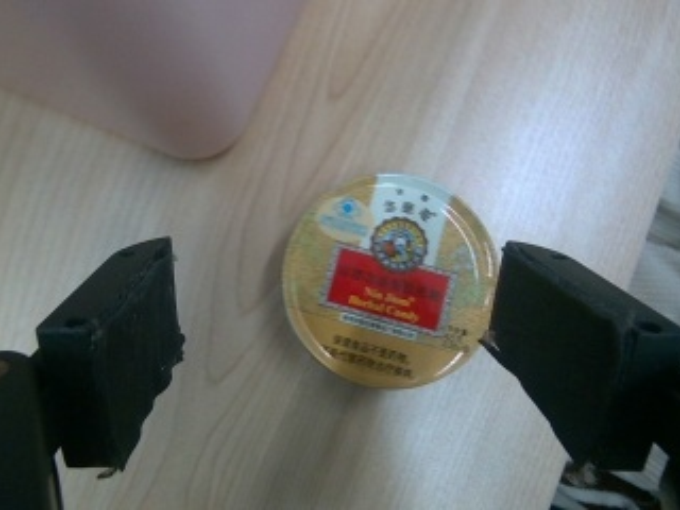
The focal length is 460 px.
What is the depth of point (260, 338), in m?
0.17
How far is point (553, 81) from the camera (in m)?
0.17
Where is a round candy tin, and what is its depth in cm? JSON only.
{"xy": [392, 256], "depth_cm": 14.9}
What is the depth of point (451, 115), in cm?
17.6
